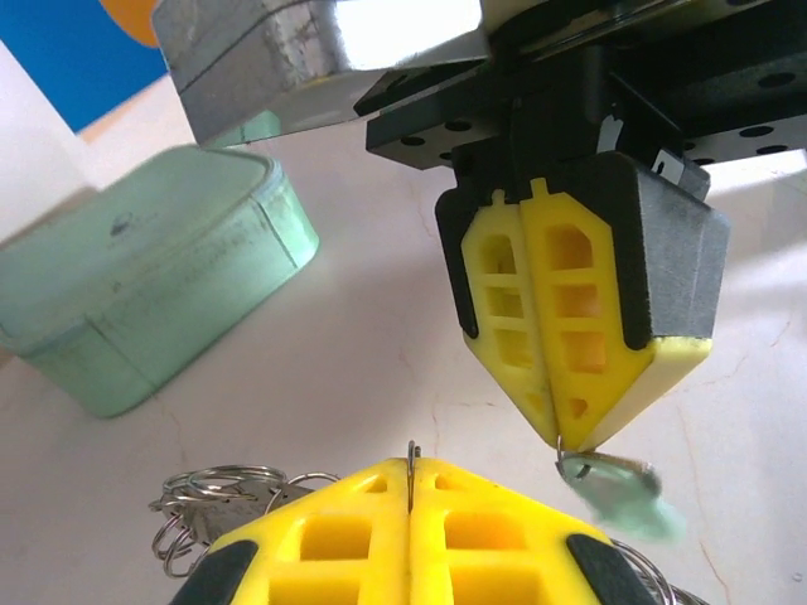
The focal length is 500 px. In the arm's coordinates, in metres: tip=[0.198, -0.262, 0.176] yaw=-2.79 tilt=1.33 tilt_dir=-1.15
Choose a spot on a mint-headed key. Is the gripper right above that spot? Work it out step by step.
Mint-headed key: at (619, 489)
Spot straight below the gripper: below the picture
Offset right in the picture ≈ 0.040 m
Offset up in the picture ≈ 0.013 m
Picture right, in the arm's axes = (cos(yaw), sin(yaw)) = (cos(-2.79), sin(-2.79)) = (-0.939, -0.344)
Picture up, in the arm's axes = (-sin(yaw), cos(yaw)) = (0.344, -0.939)
Move = offset right · picture right + offset up · picture up = 0.040 · (-0.939, -0.344) + 0.013 · (0.344, -0.939) = (-0.033, -0.026) m
Goal = tip + move = (0.198, -0.262) + (-0.033, -0.026) = (0.165, -0.288) m
Distance to move = √((-0.033)² + (-0.026)²) = 0.042 m
Lined up (within 0.02 m)? 0.042 ≥ 0.02, so no
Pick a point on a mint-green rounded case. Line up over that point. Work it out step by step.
Mint-green rounded case: at (151, 295)
Spot straight below the gripper: below the picture
Offset right in the picture ≈ -0.229 m
Offset up in the picture ≈ 0.239 m
Picture right, in the arm's axes = (cos(yaw), sin(yaw)) = (cos(-2.79), sin(-2.79)) = (-0.939, -0.344)
Picture up, in the arm's axes = (-sin(yaw), cos(yaw)) = (0.344, -0.939)
Move = offset right · picture right + offset up · picture up = -0.229 · (-0.939, -0.344) + 0.239 · (0.344, -0.939) = (0.297, -0.146) m
Goal = tip + move = (0.198, -0.262) + (0.297, -0.146) = (0.495, -0.408) m
Distance to move = √(0.297² + (-0.146)²) = 0.331 m
Lined up already (within 0.02 m)? 0.331 ≥ 0.02, so no
